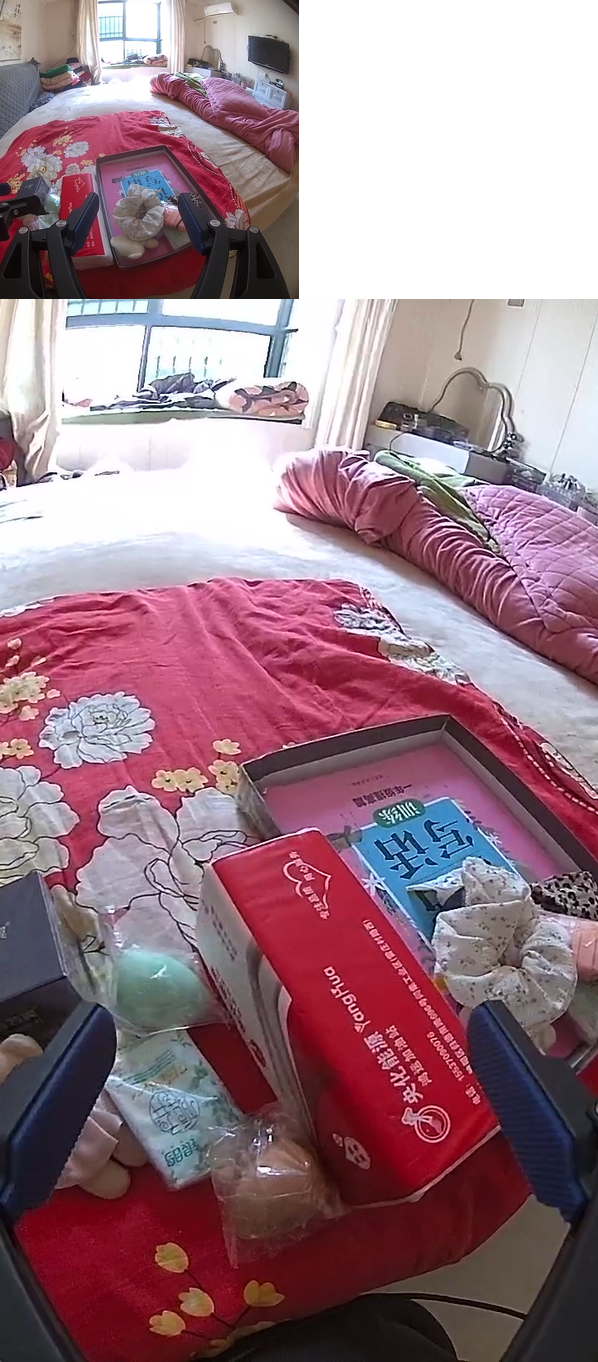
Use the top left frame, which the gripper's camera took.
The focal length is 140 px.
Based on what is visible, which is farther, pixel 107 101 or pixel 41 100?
pixel 41 100

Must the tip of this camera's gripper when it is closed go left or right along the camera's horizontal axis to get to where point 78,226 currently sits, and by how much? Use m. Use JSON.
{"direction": "left", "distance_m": 0.035}

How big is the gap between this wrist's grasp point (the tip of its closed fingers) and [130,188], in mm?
127

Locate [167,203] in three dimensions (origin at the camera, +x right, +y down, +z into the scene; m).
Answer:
(0.037, 0.110, 0.276)

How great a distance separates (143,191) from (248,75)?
2.642 metres

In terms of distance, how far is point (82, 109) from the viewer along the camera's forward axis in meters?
0.853

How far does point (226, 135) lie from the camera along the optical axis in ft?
2.001

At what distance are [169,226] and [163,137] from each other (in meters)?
0.348

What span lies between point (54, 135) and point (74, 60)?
2.362 metres

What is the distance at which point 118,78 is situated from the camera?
2618 mm

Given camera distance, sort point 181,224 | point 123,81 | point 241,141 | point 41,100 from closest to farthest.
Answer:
point 181,224 < point 241,141 < point 41,100 < point 123,81

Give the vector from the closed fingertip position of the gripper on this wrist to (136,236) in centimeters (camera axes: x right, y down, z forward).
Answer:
(-1.2, 9.9, 7.6)

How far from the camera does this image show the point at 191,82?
99.3 cm

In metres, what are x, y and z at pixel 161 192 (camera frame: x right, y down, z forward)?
(0.030, 0.105, 0.337)

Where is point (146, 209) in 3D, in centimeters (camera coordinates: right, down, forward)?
(-0.5, 11.1, 24.7)

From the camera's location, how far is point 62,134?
56.6cm

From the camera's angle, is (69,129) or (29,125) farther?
(29,125)

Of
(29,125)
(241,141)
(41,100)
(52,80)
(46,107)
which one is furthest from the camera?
(52,80)

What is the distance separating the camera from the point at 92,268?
0.579 ft

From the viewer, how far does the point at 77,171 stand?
37.9 centimetres

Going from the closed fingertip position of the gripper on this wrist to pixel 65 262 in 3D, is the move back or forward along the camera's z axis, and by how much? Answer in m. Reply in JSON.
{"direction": "back", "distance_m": 0.087}

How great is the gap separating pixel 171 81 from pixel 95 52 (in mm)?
1979

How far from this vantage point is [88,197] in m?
0.101

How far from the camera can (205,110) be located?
0.747 metres

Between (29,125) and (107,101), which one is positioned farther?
(107,101)

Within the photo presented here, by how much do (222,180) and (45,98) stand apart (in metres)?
1.744

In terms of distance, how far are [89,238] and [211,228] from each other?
175 millimetres
